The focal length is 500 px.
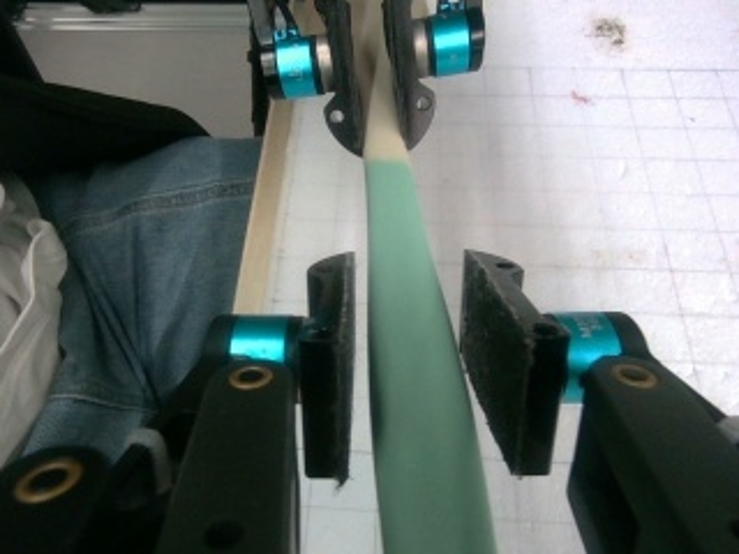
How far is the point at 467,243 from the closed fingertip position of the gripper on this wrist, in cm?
11.5

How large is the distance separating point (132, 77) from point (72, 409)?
1209 mm

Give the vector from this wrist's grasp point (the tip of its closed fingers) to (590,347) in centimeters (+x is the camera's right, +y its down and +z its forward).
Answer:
(2.6, 0.4, -3.9)

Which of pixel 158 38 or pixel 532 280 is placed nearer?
pixel 532 280

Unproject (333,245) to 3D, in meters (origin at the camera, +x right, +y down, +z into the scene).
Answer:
(-0.016, -0.014, 0.221)

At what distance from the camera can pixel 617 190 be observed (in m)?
0.230

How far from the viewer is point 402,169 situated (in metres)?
0.116

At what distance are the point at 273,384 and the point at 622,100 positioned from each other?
0.259 m

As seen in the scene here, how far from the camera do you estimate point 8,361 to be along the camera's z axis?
226mm

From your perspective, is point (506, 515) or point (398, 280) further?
point (506, 515)

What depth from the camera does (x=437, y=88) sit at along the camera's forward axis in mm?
262

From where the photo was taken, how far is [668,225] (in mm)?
221

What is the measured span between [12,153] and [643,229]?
0.339m

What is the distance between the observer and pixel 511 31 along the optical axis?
0.281 metres

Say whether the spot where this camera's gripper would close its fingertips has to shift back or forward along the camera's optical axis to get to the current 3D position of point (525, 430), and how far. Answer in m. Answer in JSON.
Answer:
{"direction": "back", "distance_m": 0.040}

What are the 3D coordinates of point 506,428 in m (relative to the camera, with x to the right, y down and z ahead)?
(0.021, 0.023, 0.077)

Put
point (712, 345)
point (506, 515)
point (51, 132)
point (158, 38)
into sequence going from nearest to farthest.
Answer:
point (506, 515), point (712, 345), point (51, 132), point (158, 38)

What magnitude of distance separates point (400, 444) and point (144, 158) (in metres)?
0.334

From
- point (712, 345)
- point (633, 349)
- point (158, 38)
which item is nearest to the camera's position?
point (633, 349)

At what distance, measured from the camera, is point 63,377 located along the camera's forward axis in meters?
0.250

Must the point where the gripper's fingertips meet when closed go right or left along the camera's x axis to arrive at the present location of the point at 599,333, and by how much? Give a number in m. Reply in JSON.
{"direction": "right", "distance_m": 0.028}

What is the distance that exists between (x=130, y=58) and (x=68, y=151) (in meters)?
1.132

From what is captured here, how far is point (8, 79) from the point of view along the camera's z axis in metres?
0.256

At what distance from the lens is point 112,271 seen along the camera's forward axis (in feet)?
0.987

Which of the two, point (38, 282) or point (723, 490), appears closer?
point (723, 490)

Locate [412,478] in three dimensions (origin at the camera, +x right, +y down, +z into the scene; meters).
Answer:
(0.006, 0.028, 0.071)

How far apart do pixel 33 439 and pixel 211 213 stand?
15.5cm
